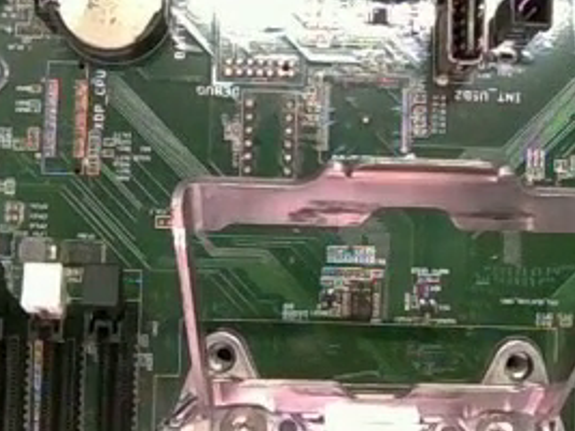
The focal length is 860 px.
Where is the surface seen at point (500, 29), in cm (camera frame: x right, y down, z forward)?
(4.1, -3.5, 16.3)

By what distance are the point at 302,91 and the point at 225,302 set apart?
0.043 m

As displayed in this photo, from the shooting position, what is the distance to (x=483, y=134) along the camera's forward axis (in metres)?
0.165

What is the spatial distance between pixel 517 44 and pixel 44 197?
96 millimetres

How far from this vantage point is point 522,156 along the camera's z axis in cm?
16.5

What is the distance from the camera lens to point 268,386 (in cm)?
16.0

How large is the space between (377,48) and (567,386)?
0.246 feet

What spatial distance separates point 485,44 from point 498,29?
0.012 m

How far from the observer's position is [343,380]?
16.1 cm

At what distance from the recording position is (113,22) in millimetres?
161

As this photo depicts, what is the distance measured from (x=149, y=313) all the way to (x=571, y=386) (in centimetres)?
8.2

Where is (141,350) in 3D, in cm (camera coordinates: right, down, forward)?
(-2.8, 2.6, 16.2)

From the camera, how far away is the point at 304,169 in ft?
0.541

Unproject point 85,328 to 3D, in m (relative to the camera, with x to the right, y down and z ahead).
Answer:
(-0.037, 0.021, 0.158)

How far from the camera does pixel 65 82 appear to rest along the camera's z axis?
6.54 inches

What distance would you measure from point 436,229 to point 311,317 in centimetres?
2.9

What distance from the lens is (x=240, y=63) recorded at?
16.6 cm

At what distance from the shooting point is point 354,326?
0.533 feet
